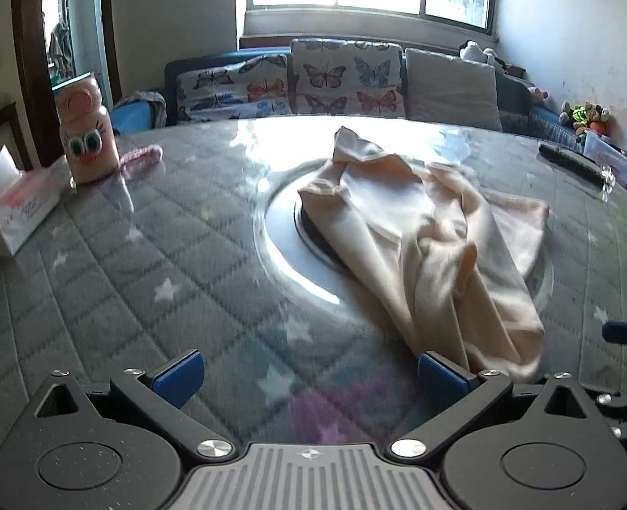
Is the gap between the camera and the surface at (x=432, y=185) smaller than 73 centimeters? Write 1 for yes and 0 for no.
1
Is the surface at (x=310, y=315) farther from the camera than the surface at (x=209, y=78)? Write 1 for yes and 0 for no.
0
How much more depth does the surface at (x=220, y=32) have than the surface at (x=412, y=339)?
142 centimeters
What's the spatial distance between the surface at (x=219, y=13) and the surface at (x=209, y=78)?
48 centimeters
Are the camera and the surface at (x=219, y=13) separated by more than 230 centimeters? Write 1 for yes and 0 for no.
0
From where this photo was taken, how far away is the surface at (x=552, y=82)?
166 centimeters
